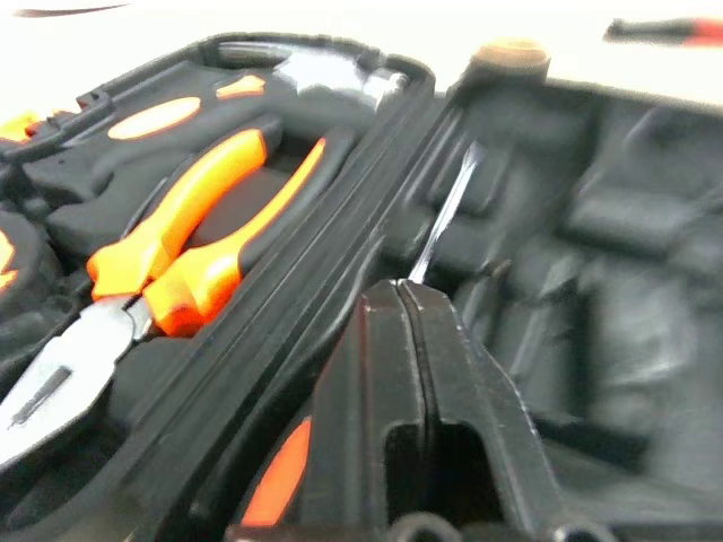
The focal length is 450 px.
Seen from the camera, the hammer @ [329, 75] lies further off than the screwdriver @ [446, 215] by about 8 centimeters.
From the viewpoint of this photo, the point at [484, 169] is 14 centimeters away.
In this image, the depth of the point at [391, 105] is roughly 15 centimeters.
